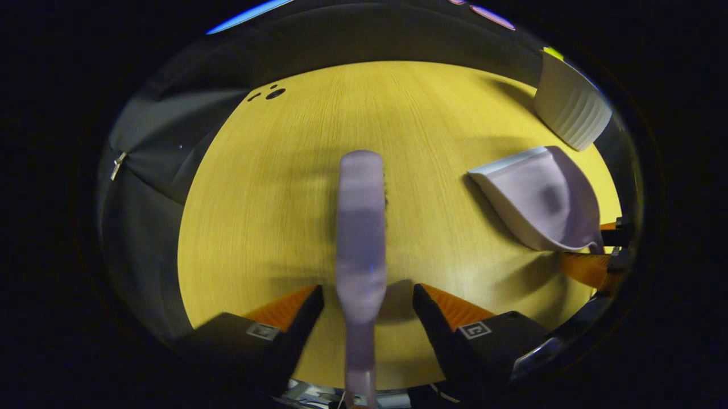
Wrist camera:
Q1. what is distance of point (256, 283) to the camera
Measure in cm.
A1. About 18 cm.

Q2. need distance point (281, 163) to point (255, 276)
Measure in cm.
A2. I get 18 cm.

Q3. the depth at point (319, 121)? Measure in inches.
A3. 11 in.

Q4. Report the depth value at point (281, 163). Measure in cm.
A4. Roughly 25 cm.

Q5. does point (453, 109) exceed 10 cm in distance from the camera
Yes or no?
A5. Yes.

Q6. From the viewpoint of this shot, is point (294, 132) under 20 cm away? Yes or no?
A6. No.

